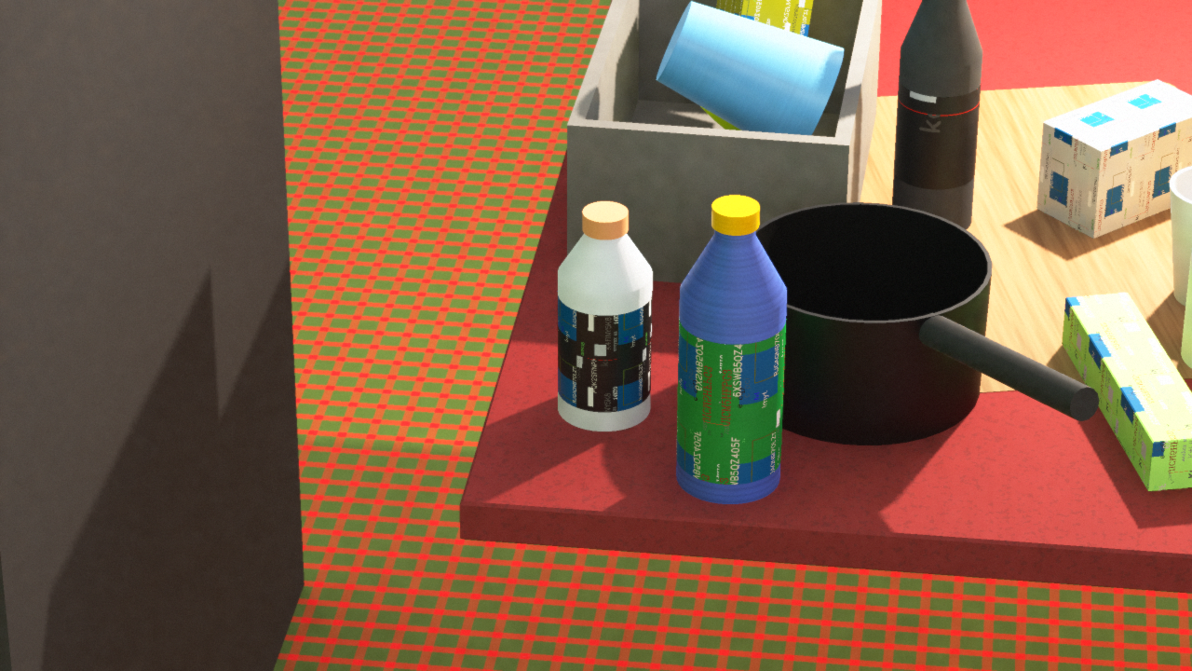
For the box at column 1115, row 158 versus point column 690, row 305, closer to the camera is point column 690, row 305.
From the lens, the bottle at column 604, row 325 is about 2.24 metres away.
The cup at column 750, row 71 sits 2.42 metres from the camera.
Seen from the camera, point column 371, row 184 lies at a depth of 4.07 metres.
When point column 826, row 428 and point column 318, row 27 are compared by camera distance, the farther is point column 318, row 27.
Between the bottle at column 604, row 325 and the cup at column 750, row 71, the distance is 0.28 metres.
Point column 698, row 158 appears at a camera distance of 2.41 metres.
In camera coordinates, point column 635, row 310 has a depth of 2.24 metres.
